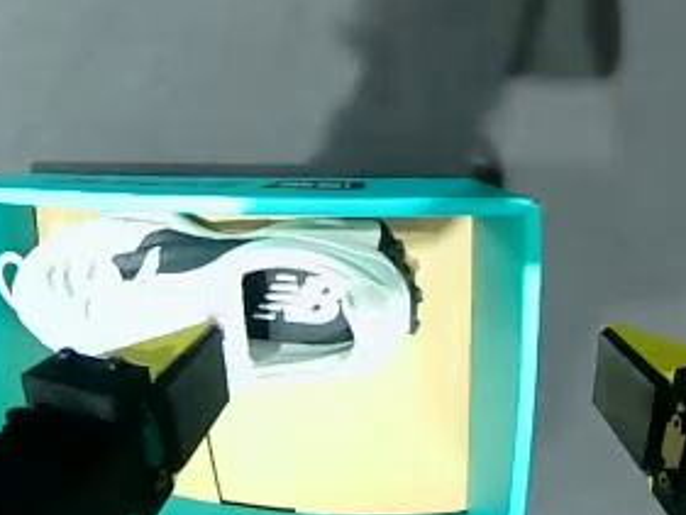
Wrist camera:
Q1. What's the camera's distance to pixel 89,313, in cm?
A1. about 31.4 cm

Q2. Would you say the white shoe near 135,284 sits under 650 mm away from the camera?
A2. yes

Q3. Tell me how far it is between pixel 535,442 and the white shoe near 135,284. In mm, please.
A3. about 326 mm

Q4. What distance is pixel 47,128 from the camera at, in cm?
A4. about 37.5 cm

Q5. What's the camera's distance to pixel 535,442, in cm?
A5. about 39.4 cm

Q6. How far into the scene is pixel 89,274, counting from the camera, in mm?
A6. about 312 mm

